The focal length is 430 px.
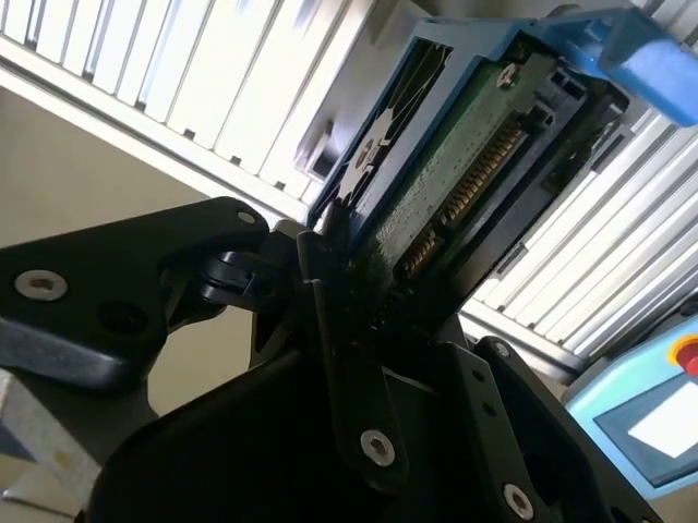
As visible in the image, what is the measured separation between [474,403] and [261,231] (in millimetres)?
67

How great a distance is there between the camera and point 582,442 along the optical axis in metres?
0.096

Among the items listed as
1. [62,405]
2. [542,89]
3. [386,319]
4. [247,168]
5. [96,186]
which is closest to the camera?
[62,405]

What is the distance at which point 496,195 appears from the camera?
9.9 cm

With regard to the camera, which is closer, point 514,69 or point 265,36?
point 514,69

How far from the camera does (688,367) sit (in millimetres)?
370

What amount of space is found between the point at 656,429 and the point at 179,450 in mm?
529

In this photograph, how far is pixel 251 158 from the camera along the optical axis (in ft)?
1.147

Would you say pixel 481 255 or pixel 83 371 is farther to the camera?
pixel 481 255

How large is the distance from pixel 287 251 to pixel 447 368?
5.4 cm

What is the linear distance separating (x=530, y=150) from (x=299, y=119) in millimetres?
264

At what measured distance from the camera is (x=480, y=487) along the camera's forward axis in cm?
7.0

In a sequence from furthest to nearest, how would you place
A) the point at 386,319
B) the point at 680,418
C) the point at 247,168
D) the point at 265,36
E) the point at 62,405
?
the point at 680,418
the point at 247,168
the point at 265,36
the point at 386,319
the point at 62,405

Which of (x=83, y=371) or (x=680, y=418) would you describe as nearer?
(x=83, y=371)

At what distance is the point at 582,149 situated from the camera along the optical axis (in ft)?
0.300

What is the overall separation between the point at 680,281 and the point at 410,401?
415mm

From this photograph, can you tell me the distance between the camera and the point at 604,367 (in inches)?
16.01

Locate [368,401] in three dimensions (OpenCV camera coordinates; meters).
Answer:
(0.004, 0.025, 0.077)

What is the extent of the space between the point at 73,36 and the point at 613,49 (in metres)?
0.361

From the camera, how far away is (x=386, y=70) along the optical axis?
0.302 meters

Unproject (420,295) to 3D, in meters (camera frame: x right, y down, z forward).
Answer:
(0.019, 0.009, 0.110)

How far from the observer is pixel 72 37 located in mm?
310

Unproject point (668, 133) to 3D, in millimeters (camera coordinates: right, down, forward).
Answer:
(245, -96, 326)
